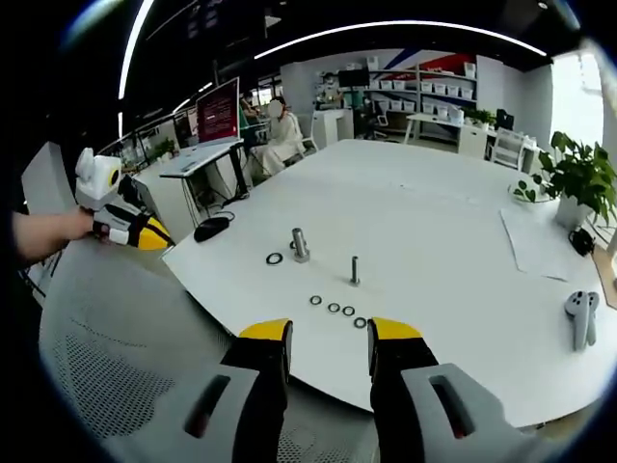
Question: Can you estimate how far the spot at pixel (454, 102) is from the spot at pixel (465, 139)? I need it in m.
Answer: Somewhere around 2.847m.

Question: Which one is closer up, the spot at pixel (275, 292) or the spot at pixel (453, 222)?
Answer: The spot at pixel (275, 292) is the nearer one.

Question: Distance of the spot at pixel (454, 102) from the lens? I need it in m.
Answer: Close to 3.631m.

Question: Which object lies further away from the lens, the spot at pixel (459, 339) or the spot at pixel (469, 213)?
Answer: I think the spot at pixel (469, 213).

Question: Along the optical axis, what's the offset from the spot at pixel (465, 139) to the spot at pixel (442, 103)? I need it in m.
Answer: 1.684m more distance.

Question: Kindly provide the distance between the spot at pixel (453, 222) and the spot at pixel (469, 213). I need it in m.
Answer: roughly 0.082m

